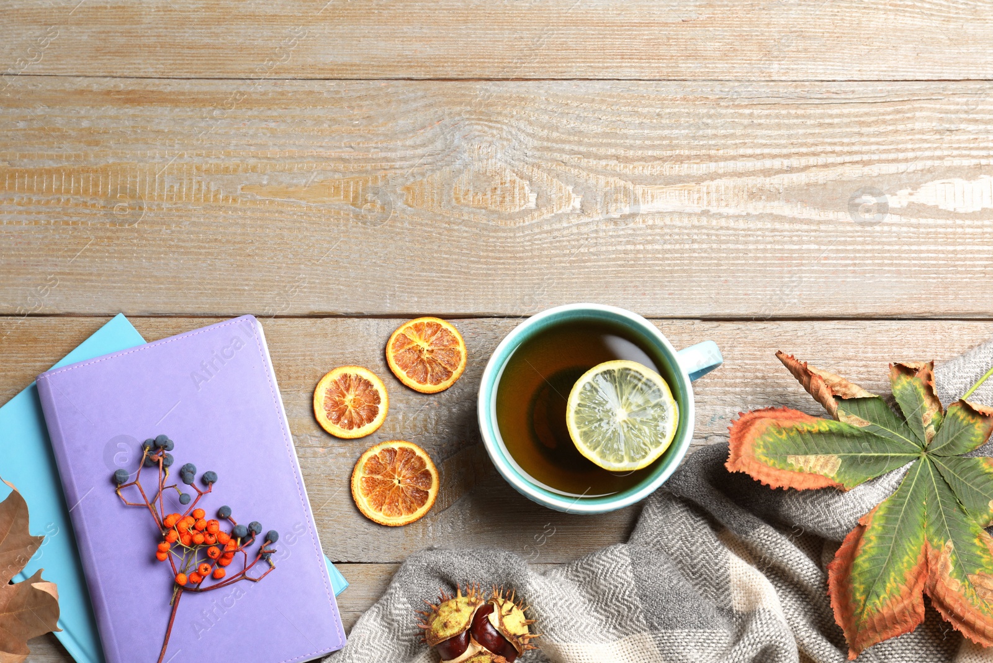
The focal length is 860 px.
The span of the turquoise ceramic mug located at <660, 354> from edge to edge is 11cm.
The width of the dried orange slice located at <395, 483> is 5cm.
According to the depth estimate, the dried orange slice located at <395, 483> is 49cm from the camera.
